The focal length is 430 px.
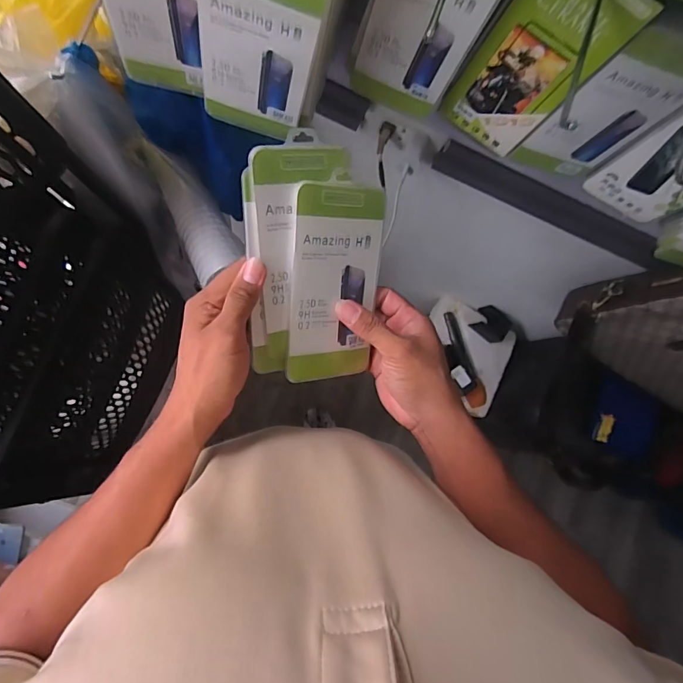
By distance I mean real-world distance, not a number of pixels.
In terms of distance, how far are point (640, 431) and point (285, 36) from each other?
1058mm

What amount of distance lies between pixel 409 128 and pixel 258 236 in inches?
15.69

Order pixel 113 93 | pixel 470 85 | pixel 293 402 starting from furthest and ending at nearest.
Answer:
pixel 293 402
pixel 113 93
pixel 470 85

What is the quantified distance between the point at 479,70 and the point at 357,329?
0.263 m

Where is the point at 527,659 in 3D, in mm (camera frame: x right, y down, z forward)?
(71, 124, 168)

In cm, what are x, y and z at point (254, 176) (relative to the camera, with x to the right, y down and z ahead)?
(-6.6, -12.1, 32.3)

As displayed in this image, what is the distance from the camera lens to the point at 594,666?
0.562 ft

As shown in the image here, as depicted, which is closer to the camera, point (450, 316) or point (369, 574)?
point (369, 574)

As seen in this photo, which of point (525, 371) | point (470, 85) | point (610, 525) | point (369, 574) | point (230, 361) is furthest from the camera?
point (610, 525)

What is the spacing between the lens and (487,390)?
3.844ft

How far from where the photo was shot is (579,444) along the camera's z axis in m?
1.044

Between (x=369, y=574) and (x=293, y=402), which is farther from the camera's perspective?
(x=293, y=402)

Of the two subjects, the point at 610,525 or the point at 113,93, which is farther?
the point at 610,525

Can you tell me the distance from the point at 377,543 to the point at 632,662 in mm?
114

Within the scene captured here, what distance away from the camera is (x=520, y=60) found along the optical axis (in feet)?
1.307

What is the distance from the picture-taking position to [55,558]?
0.301 metres

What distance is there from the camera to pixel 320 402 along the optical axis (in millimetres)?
1409

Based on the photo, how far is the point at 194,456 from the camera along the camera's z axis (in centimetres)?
32.6

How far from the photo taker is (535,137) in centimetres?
46.3

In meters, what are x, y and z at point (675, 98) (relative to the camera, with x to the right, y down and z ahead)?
(0.269, -0.196, 0.394)

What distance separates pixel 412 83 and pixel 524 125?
0.383 feet

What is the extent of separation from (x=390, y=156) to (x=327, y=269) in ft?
1.225

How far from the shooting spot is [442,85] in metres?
0.429
